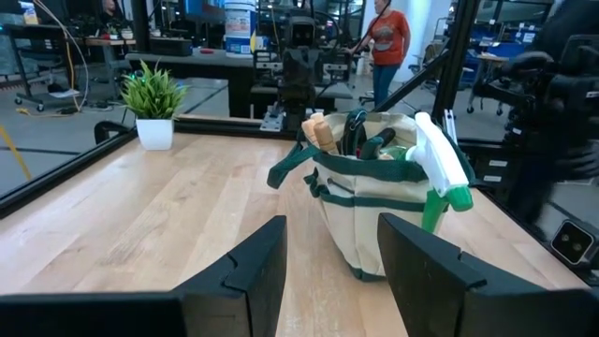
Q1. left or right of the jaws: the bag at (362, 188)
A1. Right.

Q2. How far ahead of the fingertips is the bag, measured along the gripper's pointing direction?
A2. About 16.0 cm.

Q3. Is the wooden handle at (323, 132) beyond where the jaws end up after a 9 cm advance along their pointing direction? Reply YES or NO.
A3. YES.

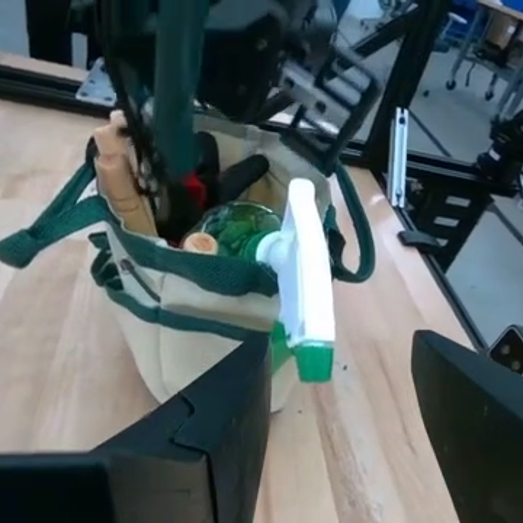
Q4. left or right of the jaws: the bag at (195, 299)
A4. Left.

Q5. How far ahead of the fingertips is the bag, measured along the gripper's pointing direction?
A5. About 11.6 cm.

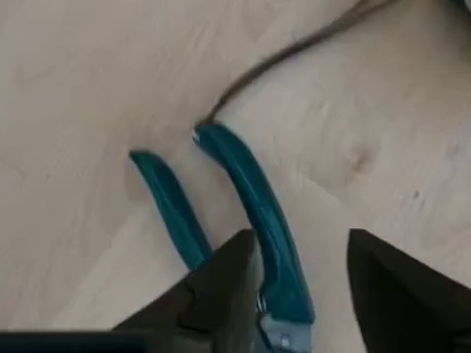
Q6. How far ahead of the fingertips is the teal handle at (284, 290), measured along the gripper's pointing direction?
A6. About 5.6 cm.

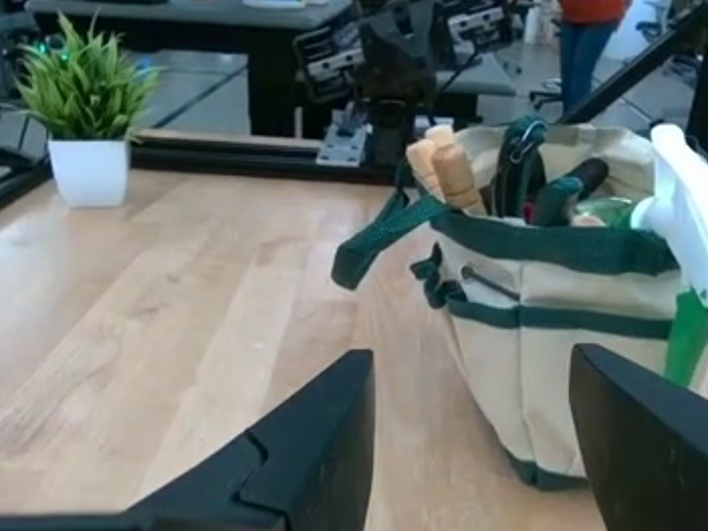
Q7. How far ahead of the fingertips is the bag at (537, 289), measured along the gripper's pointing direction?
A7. About 16.0 cm.

